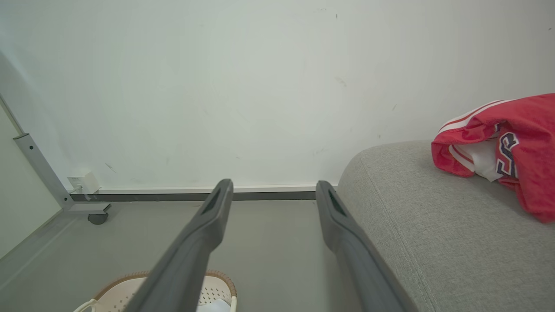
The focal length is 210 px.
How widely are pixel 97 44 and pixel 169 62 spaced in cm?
22.5

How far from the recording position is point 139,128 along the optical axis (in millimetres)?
740

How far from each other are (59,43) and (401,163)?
99.2 centimetres

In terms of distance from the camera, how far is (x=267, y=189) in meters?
0.81

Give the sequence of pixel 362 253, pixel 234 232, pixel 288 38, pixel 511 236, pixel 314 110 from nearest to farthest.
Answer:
1. pixel 362 253
2. pixel 511 236
3. pixel 288 38
4. pixel 314 110
5. pixel 234 232

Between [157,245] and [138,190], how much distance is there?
11.91 inches

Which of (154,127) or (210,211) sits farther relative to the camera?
(154,127)

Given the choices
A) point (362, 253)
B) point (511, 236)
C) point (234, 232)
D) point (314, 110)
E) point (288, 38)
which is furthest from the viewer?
point (234, 232)

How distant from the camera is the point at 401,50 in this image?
54.0 cm

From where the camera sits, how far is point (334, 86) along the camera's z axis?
60.5cm

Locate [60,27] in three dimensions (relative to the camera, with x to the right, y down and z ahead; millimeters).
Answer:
(-641, -434, 586)

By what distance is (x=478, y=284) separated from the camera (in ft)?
0.62

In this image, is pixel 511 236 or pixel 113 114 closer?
pixel 511 236

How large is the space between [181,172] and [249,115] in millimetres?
364

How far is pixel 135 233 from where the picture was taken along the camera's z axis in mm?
760

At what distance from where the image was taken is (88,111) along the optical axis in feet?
2.37

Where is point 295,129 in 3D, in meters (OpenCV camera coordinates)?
(0.059, -0.141, 0.685)

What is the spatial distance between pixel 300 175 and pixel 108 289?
0.60m

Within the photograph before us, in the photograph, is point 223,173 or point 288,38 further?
point 223,173

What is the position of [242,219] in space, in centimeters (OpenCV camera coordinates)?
(-12.6, 16.8, 77.8)

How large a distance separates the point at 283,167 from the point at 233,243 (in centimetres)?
31.0

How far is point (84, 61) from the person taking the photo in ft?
2.08

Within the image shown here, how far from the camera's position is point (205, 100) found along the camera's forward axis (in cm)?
66.5
